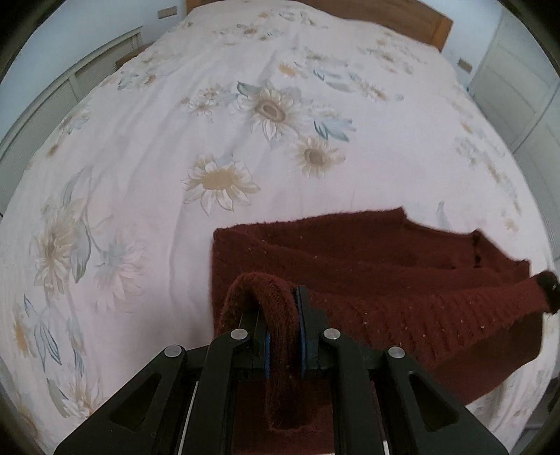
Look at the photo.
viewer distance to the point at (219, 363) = 5.8 centimetres
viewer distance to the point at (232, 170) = 22.8 centimetres
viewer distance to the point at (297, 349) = 7.9 centimetres
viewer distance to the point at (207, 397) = 4.4 centimetres
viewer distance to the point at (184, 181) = 21.7 centimetres
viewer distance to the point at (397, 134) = 30.3 centimetres
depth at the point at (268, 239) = 17.9 centimetres
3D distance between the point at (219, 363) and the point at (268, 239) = 12.7 centimetres
